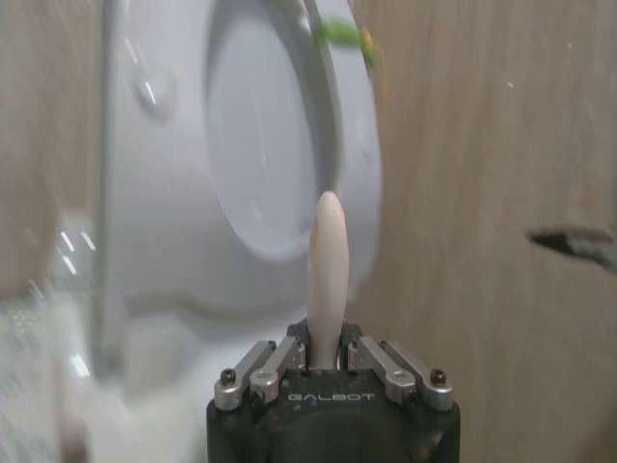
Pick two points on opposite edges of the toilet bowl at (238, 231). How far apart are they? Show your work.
Actual span ≈ 44.5 cm
Edge pixels: (64, 231), (377, 231)
Span in the image = 377 - 64 = 313 px
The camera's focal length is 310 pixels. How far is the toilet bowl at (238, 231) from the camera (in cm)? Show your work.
Depth = focal length * actual span / span in the image = 310 * 44.5 / 313 = 44.1 cm
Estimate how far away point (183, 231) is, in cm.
31.5
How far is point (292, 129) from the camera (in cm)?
47.0
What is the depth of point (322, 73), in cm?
45.3
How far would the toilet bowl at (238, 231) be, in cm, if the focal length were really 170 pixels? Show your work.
Depth = focal length * actual span / span in the image = 170 * 44.5 / 313 = 24.2 cm
